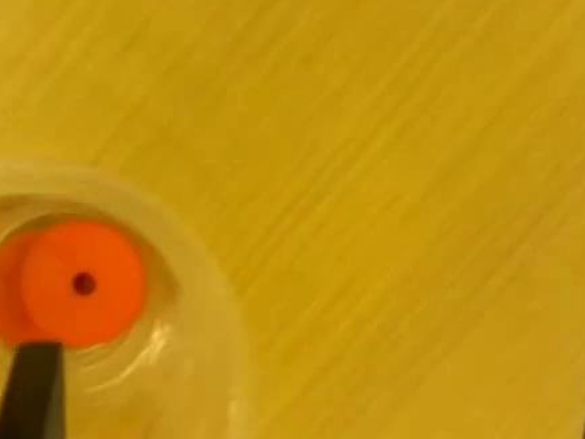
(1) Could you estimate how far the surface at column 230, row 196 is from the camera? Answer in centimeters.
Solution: 31 centimeters
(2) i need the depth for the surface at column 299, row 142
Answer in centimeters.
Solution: 31 centimeters
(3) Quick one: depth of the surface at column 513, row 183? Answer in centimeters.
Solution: 32 centimeters
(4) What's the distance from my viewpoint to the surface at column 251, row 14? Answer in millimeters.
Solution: 300 millimeters
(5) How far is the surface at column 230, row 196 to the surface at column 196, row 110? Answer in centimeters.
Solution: 3 centimeters
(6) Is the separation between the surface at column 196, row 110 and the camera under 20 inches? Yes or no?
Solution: yes
